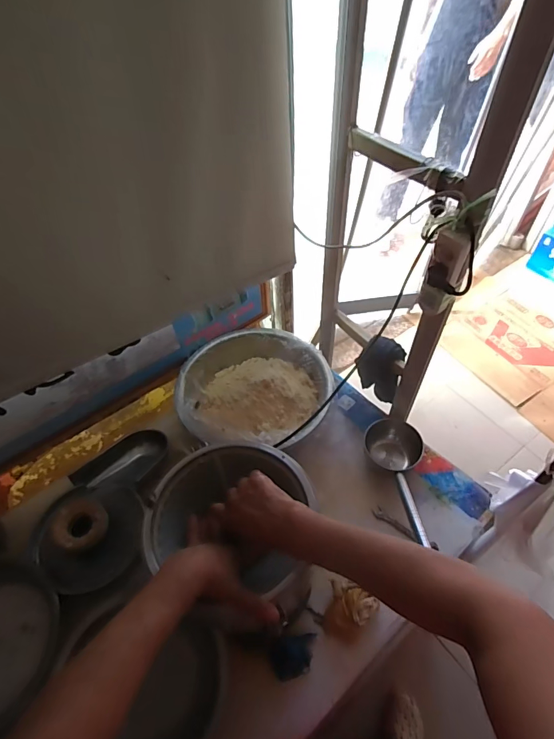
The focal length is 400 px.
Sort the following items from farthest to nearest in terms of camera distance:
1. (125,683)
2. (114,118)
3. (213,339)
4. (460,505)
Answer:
1. (213,339)
2. (460,505)
3. (114,118)
4. (125,683)

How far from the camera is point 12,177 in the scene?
27.34 inches

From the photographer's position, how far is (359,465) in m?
1.071

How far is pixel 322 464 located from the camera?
1052 millimetres

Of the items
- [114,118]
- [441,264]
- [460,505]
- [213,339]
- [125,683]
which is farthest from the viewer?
[213,339]

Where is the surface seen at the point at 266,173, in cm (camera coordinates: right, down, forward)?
(-2.1, -40.1, 85.4)

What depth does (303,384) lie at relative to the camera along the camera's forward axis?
1.118 m

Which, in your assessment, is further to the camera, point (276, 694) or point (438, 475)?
point (438, 475)

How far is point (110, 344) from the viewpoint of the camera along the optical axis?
0.962m

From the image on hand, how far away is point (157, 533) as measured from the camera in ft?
1.754

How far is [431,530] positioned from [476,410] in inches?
36.78

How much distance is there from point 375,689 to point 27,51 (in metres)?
1.627

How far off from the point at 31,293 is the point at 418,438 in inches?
34.57

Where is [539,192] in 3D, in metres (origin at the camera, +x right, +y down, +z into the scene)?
(1.380, -0.923, 2.123)

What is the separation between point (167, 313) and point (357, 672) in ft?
2.926

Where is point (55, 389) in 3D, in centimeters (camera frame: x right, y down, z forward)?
(-50.6, 4.8, 94.2)

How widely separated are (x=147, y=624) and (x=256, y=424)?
0.691 m

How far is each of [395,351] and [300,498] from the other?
567mm

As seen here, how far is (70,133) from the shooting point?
0.739 metres

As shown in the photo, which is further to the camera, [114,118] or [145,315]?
[145,315]

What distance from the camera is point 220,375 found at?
1.206 m

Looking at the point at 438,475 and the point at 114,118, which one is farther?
the point at 438,475

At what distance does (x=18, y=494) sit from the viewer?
3.480 ft
